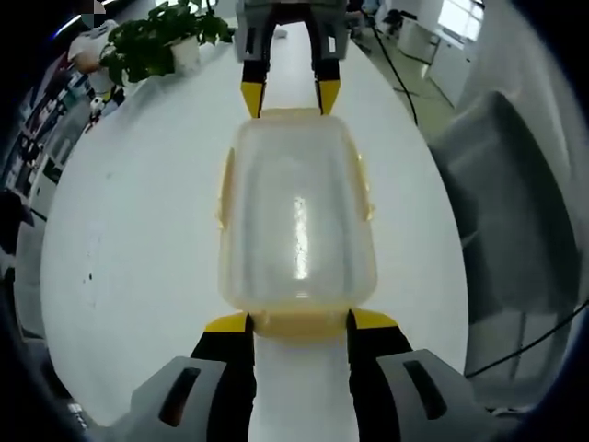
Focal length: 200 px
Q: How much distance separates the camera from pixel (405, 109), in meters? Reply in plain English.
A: In this image, the depth of pixel (405, 109) is roughly 0.289 m.
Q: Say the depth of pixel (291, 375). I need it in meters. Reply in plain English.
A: Pixel (291, 375) sits 0.154 m from the camera.
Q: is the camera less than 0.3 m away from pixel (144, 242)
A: yes
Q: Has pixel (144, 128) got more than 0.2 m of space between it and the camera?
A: yes
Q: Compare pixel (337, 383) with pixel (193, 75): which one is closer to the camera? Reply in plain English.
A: Of pixel (337, 383) and pixel (193, 75), the camera is closer to pixel (337, 383).
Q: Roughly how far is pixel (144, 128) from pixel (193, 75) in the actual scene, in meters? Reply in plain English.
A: Taking depth into account, pixel (144, 128) and pixel (193, 75) are 0.211 m apart.
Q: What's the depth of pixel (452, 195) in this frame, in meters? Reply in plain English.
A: Relative to the camera, pixel (452, 195) sits at a depth of 0.253 m.
